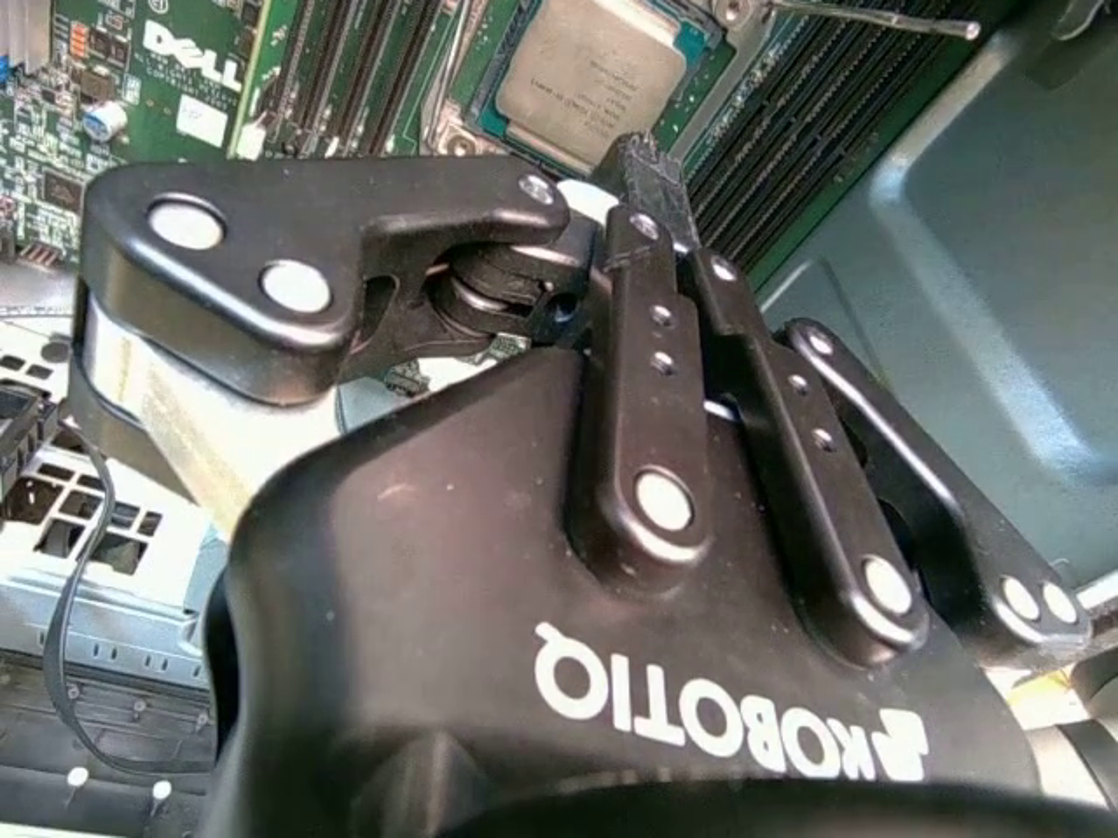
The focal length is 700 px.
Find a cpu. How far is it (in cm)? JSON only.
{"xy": [586, 75], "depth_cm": 18.8}
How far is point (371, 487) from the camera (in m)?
0.06
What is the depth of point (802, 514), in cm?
7.2
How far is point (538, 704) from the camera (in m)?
0.05
